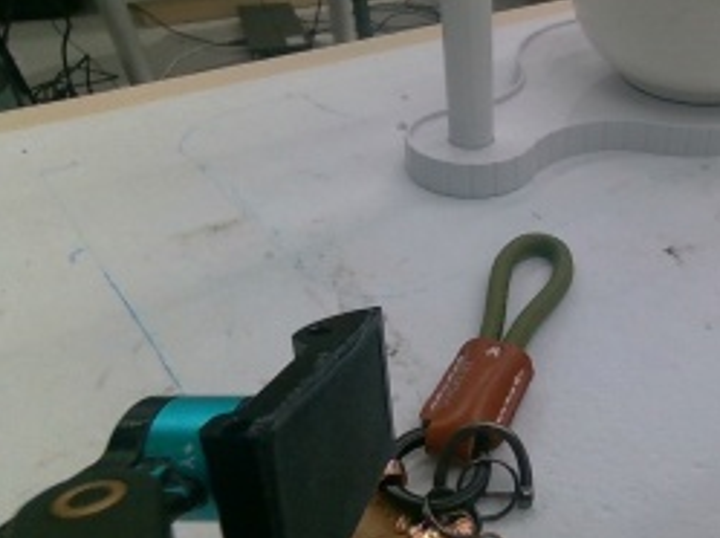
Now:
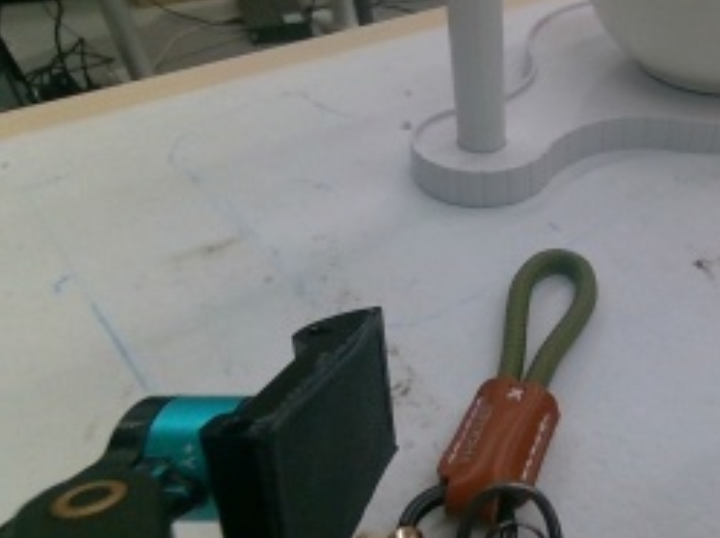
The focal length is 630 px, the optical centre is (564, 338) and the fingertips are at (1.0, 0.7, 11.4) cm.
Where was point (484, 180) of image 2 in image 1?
[472, 172]
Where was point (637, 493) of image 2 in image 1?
[603, 442]
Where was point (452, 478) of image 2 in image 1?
[433, 421]
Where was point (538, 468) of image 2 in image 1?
[512, 415]
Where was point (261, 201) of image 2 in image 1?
[264, 187]
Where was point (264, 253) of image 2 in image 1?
[266, 232]
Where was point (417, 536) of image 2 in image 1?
[400, 468]
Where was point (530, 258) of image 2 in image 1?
[512, 240]
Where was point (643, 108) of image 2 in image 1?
[623, 113]
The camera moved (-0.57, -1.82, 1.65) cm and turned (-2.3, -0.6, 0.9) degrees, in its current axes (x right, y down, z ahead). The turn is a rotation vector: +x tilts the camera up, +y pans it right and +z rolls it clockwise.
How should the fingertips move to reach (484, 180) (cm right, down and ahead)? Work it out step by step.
Same point in image 1: (472, 172)
Lens distortion: small
Corrected for the turn = (472, 172) rotated by (2.3, 0.6, -0.9) degrees = (475, 146)
Parallax in y = 146 - 180 = -34 px
Pixels from centre = 146 - 338 = -192 px
Depth = (focal length * move down - pixels from centre * move ahead) / parallax = (630 * (-1.82) - (-192) * 1.65) / (-34) = (-1146.6 - (-316.8)) / (-34) = -829.8 / (-34) = 24.4 cm
Right of the camera = (x - centre x) * depth / focal length = (484 - 564) * 24.4 / 630 = -3.1 cm
Down from the camera = (y - centre y) * depth / focal length = (180 - 338) * 24.4 / 630 = -6.1 cm
Offset = (right, down, depth) - fingertips = (-3.1, -6.1, 24.4) - (1.0, 0.7, 11.4) = (-4.1, -6.8, 13.0) cm
Between the fingers? no
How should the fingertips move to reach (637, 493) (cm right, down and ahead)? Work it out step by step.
Same point in image 1: (603, 442)
Lens distortion: small
Corrected for the turn = (603, 442) rotated by (2.3, 0.6, -0.9) degrees = (611, 416)
Parallax in y = 416 - 493 = -77 px
Pixels from centre = 416 - 338 = 78 px
Depth = (focal length * move down - pixels from centre * move ahead) / parallax = (630 * (-1.82) - 78 * 1.65) / (-77) = (-1146.6 - 128.7) / (-77) = -1275.3 / (-77) = 16.6 cm
Right of the camera = (x - centre x) * depth / focal length = (637 - 564) * 16.6 / 630 = 1.9 cm
Down from the camera = (y - centre y) * depth / focal length = (493 - 338) * 16.6 / 630 = 4.1 cm
Offset = (right, down, depth) - fingertips = (1.9, 4.1, 16.6) - (1.0, 0.7, 11.4) = (0.9, 3.4, 5.2) cm
Between the fingers? no
